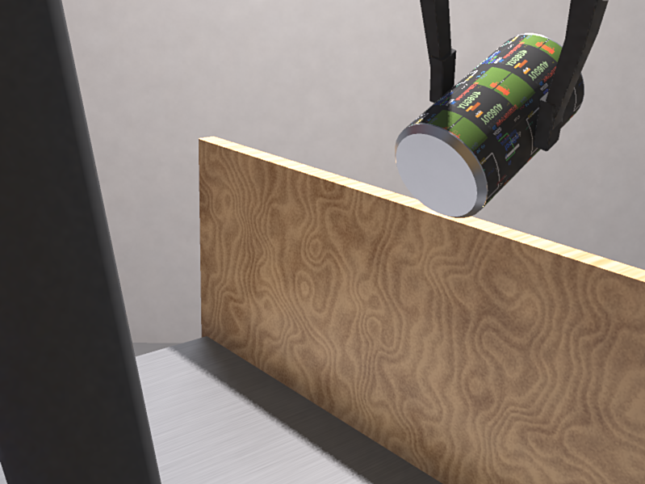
> Find the distance between the point at (18, 250) and the point at (128, 376). Use centimeters.
5.7 centimetres
> distance the can at (481, 128) and the point at (228, 27)
Use centimeters.
224.1 centimetres
> From where this photo was taken, how far away is the can at (481, 128)? Use centimeters.
48.3 centimetres
> Nearer to camera: the point at (403, 465), or the point at (79, 242)?
the point at (79, 242)
> camera to the point at (23, 334) distance pls
Use centimeters.
22.1 centimetres
> Is the point at (128, 376) nearer to the point the photo was taken from than the point at (228, 27)?
yes
> depth of the point at (18, 250)
Use centimeters.
21.1 centimetres
